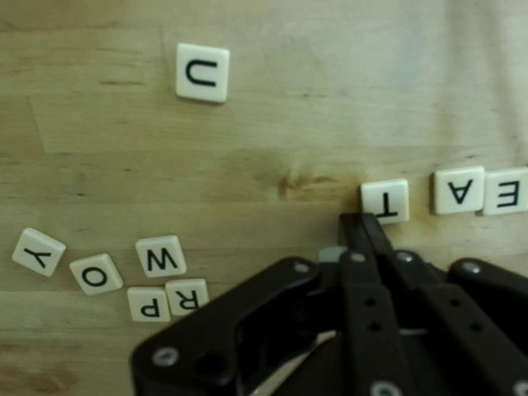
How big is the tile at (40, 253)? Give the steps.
Actual size ≈ 1.9 cm
Opposite edges: (18, 242), (58, 262)
Apparent size = √((58 − 18)² + (262 − 242)²) = 45 px
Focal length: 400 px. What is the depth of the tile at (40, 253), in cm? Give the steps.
Depth = focal length × actual size ÷ apparent size = 400 × 1.9 ÷ 45 = 16.9 cm
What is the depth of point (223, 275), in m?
0.19
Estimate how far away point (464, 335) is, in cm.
8.5
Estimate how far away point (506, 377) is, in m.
0.07
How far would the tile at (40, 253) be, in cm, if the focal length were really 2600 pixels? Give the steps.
Depth = focal length × actual size ÷ apparent size = 2600 × 1.9 ÷ 45 = 109.8 cm
